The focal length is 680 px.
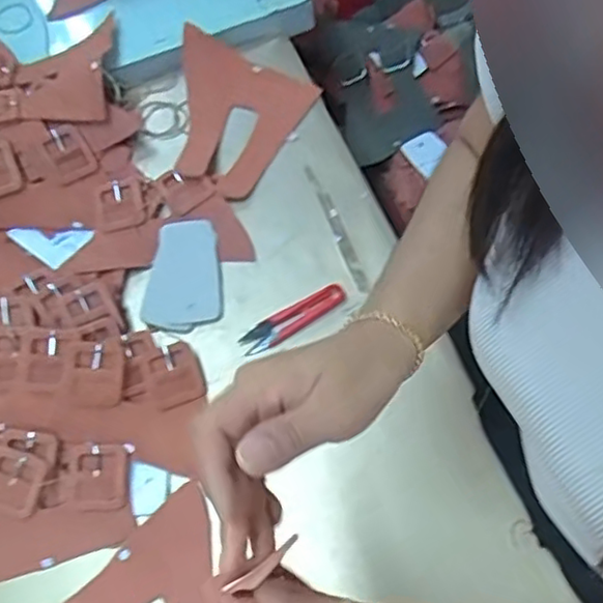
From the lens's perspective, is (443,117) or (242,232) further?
(443,117)

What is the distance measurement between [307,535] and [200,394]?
15.0 cm

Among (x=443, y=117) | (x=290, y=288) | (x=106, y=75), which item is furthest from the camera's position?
(x=443, y=117)

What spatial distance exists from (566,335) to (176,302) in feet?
1.266

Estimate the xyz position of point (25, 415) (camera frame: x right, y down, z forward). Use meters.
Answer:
(-0.226, 0.094, 0.546)

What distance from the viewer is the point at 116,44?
2.382 ft

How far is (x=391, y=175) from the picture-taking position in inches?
35.83

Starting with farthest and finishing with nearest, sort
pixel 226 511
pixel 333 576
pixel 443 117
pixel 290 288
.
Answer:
pixel 443 117
pixel 290 288
pixel 333 576
pixel 226 511

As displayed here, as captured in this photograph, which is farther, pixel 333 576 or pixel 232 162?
pixel 232 162

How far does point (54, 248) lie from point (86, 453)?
20.7 cm

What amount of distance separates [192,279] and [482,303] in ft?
1.088

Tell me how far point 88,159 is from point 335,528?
42.2 centimetres

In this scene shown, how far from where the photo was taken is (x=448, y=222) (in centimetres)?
41.0

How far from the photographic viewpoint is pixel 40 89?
68.2cm

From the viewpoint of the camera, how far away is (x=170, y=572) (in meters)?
0.514

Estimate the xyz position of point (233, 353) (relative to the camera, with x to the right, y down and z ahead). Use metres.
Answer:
(-0.060, 0.047, 0.598)

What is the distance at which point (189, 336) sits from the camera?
604 mm

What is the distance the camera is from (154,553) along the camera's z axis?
51.9 cm

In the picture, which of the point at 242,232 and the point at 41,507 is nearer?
the point at 41,507

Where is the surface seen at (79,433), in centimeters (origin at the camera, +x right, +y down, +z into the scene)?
(-18.3, 10.9, 54.9)

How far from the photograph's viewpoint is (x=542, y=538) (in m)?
0.488

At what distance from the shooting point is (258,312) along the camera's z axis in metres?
0.609

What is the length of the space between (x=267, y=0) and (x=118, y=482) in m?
0.521
